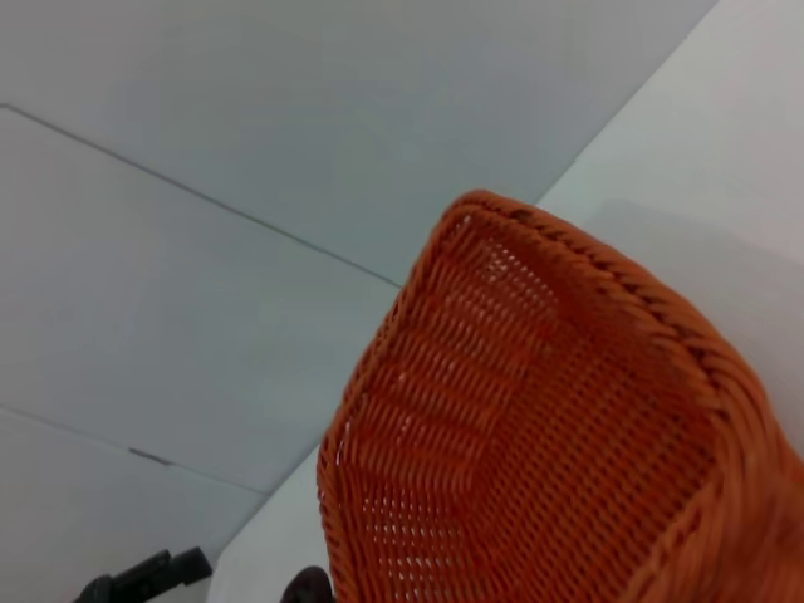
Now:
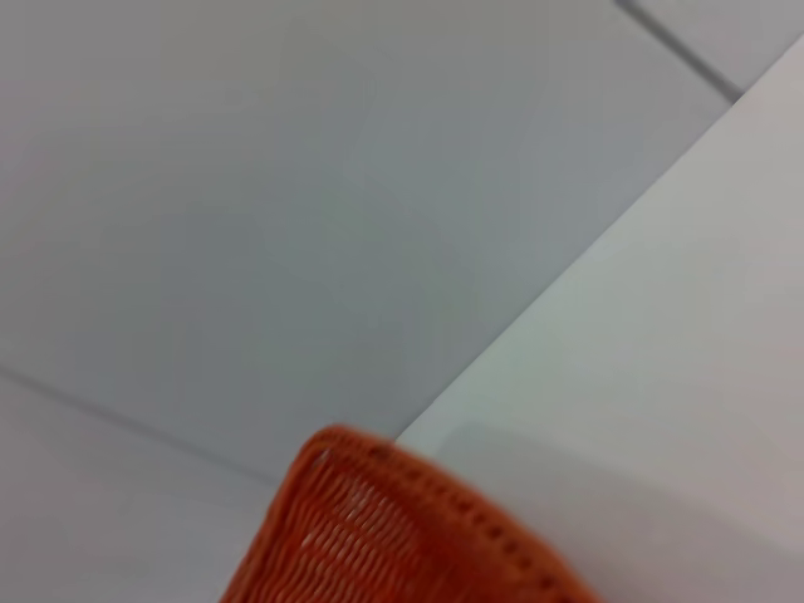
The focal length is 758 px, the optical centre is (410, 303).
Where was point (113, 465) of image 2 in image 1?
[249, 274]
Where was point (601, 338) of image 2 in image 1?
[707, 121]
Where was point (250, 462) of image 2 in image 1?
[368, 274]
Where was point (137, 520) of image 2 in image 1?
[270, 328]
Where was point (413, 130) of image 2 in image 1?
out of view
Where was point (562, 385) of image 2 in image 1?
[665, 171]
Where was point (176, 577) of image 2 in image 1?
[305, 385]
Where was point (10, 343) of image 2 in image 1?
[158, 151]
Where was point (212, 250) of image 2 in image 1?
[330, 52]
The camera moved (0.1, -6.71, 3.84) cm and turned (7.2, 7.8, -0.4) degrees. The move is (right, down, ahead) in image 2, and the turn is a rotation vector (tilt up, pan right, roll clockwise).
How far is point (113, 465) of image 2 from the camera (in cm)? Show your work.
In image 1: (249, 274)
Lens distortion: small
Without the rotation = (249, 274) rotated by (-7.2, -7.8, 0.4) degrees = (136, 369)
Shift in y = 369 - 465 = -96 px
Pixels from centre = 369 - 303 = 66 px
Depth = (focal length * move down - pixels from centre * move ahead) / shift = (758 * (-6.71) - 66 * 3.84) / (-96) = (-5086.18 - 253.44) / (-96) = -5339.62 / (-96) = 55.6 cm
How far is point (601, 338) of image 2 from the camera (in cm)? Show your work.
In image 1: (707, 121)
Lens distortion: small
Without the rotation = (707, 121) rotated by (-7.2, -7.8, 0.4) degrees = (589, 226)
Shift in y = 226 - 338 = -112 px
Pixels from centre = 226 - 303 = -77 px
Depth = (focal length * move down - pixels from centre * move ahead) / shift = (758 * (-6.71) - (-77) * 3.84) / (-112) = (-5086.18 - (-295.68)) / (-112) = -4790.5 / (-112) = 42.8 cm
